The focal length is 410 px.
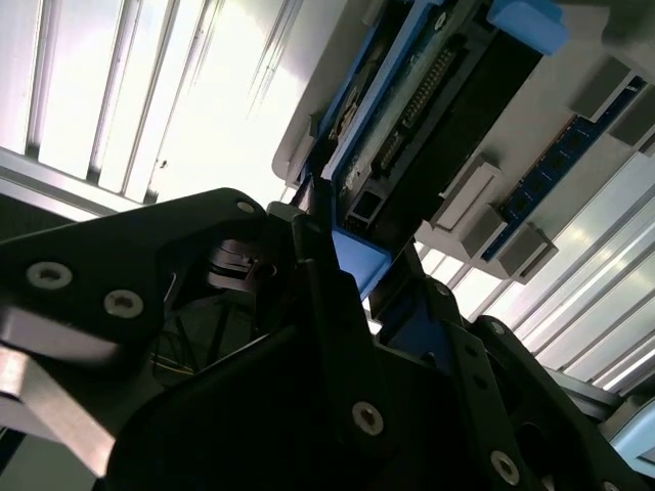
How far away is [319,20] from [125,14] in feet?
0.36

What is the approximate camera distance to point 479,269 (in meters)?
0.32

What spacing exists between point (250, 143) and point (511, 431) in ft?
0.77

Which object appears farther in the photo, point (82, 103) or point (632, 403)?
point (632, 403)

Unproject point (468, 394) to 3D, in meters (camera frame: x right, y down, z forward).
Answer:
(0.028, 0.030, 0.079)

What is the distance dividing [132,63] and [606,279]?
38.5 centimetres

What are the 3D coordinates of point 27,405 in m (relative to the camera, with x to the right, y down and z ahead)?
(-0.047, 0.026, 0.063)

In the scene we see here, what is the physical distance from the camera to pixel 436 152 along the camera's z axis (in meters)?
0.11

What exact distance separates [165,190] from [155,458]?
0.26 meters

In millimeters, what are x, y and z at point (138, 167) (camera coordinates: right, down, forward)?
(-129, -53, 279)

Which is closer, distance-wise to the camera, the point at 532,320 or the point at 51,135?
the point at 51,135

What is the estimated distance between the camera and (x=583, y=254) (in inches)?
12.56

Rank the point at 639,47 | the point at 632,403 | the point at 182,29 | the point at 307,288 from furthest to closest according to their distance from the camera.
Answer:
the point at 632,403
the point at 182,29
the point at 639,47
the point at 307,288

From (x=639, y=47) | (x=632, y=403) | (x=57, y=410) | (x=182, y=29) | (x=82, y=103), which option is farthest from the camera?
(x=632, y=403)

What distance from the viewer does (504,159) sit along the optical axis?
268mm

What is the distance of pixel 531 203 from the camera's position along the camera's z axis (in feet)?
0.86

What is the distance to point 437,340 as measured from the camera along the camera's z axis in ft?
0.33

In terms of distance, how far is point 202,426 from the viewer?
6.0cm

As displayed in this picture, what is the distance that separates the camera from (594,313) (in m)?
0.35

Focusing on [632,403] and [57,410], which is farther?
[632,403]

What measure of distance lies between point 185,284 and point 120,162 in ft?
0.71

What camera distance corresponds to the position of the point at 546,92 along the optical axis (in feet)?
0.81

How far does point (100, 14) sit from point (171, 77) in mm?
48
